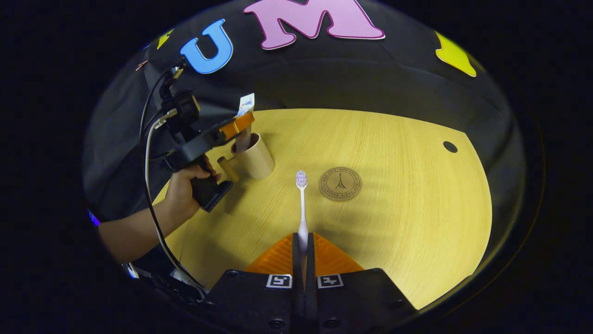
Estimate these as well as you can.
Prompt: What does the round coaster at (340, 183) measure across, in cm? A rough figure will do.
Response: 9 centimetres

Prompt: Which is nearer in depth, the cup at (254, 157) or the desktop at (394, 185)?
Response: The desktop

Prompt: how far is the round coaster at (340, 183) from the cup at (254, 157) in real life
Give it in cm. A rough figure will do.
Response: 20 centimetres

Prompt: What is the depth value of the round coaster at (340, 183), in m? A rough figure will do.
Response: 0.31 metres

